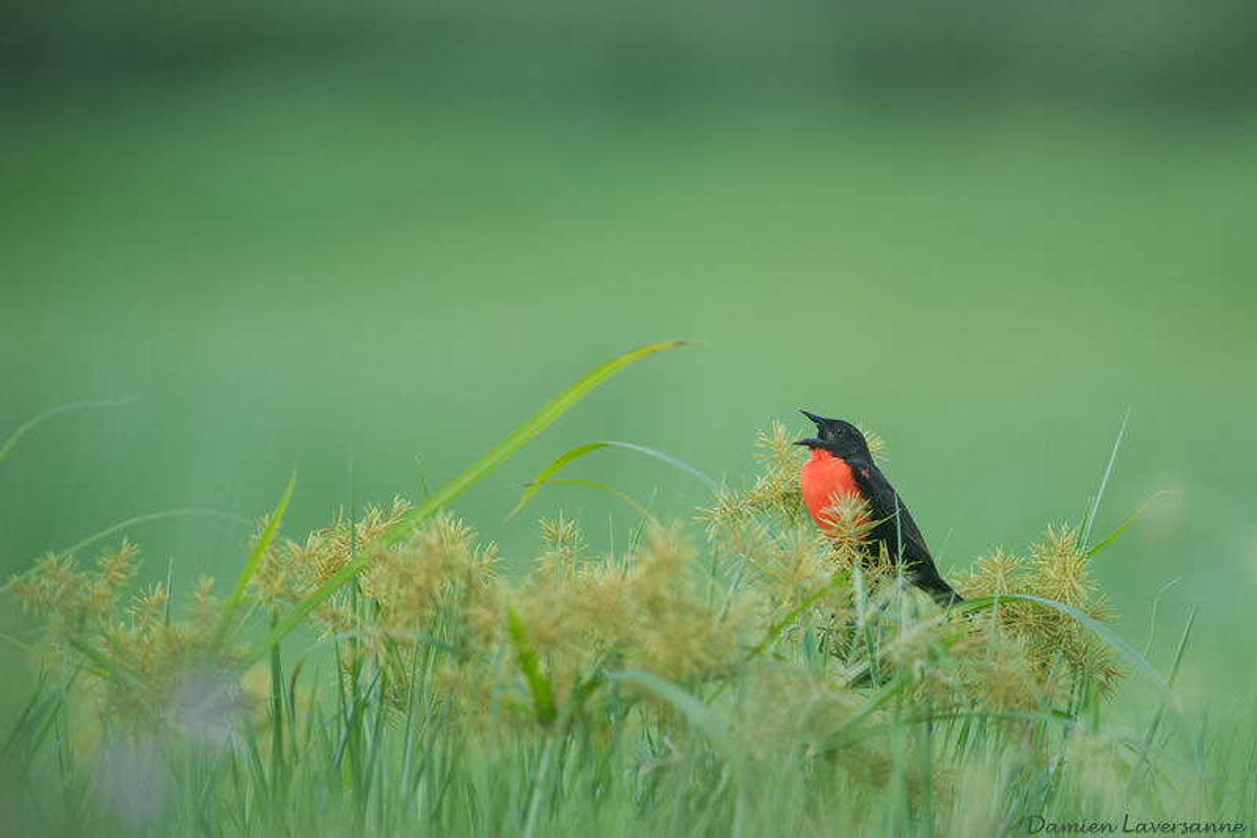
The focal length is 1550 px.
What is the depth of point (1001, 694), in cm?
93.6
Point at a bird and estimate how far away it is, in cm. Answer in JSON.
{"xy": [882, 499], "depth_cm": 113.1}
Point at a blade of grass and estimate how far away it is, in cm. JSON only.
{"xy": [453, 489], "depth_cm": 94.9}
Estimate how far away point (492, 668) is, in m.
0.93
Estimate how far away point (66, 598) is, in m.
0.98
